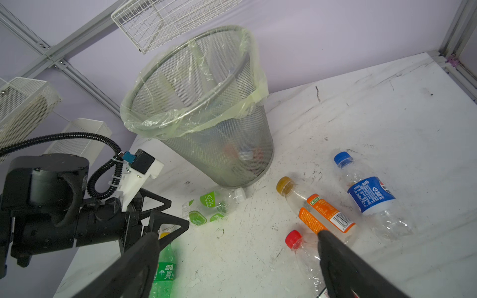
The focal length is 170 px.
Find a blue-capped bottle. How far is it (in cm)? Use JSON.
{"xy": [388, 219], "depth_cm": 26.1}
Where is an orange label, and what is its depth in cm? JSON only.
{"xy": [317, 202], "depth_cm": 31.0}
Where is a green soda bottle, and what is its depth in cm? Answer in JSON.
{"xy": [161, 288], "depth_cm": 35.3}
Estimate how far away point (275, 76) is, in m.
0.58
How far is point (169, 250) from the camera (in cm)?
40.6
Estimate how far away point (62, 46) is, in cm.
56.1
